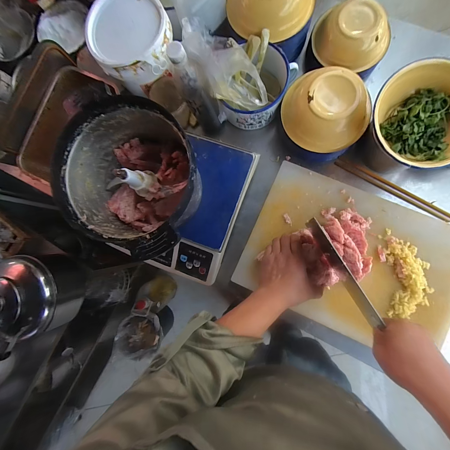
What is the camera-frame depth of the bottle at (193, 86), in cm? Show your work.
Edge pixels: (167, 45), (219, 130)
Actual span parallel to the image plane ≈ 22.2 cm
Span in the image = sqrt((219 - 167)^2 + (130 - 45)^2) = 100 px
Focal length ≈ 230 px
Distance = focal length * actual span / span in the image = 230 * 22.2 / 100 = 51.1 cm
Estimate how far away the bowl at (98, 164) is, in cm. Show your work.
Edge pixels: (134, 95), (134, 258)
Actual span parallel to the image plane ≈ 29.0 cm
Span in the image = 258 - 95 = 163 px
Distance = focal length * actual span / span in the image = 230 * 29.0 / 163 = 40.9 cm
